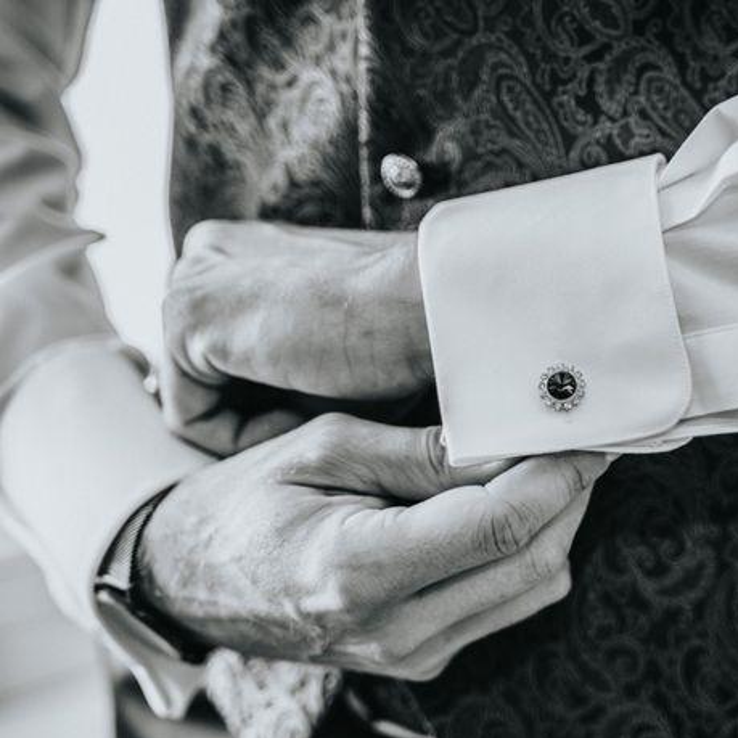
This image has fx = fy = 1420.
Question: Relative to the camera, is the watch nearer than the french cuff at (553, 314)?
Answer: No.

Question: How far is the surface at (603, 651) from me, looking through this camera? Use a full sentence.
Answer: The z-distance from the camera to the surface at (603, 651) is 19.8 inches.

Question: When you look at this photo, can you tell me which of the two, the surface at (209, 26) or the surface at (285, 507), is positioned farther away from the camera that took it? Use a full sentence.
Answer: Seen from the camera, of the surface at (209, 26) and the surface at (285, 507) the further one is the surface at (209, 26).

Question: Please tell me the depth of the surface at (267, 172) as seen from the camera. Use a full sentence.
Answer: The camera sees the surface at (267, 172) at a depth of 21.6 inches.

